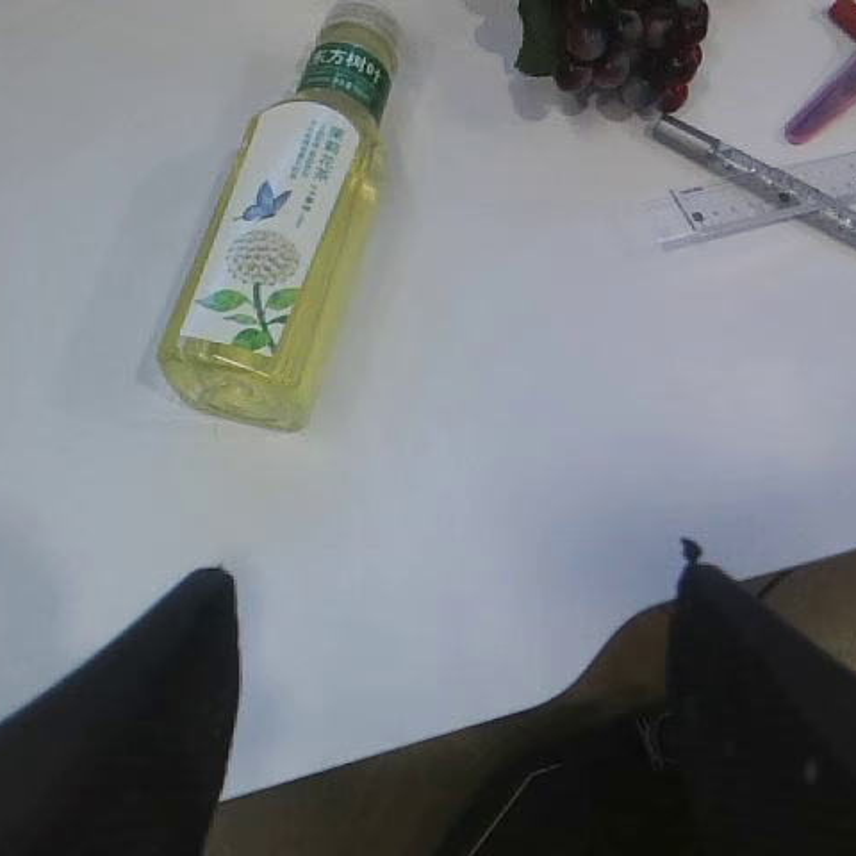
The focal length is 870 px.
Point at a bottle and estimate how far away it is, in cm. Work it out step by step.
Pixel: (264, 298)
Endpoints: (226, 186), (367, 234)
Span in pixels = sqrt((367 - 226)^2 + (234 - 186)^2) = 149 px
Actual span: about 6.4 cm
Distance from the camera = focal length * actual span / span in pixels = 870 * 6.4 / 149 = 37.4 cm
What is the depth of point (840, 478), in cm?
39.4
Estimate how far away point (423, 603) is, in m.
0.364
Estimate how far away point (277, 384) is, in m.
0.338
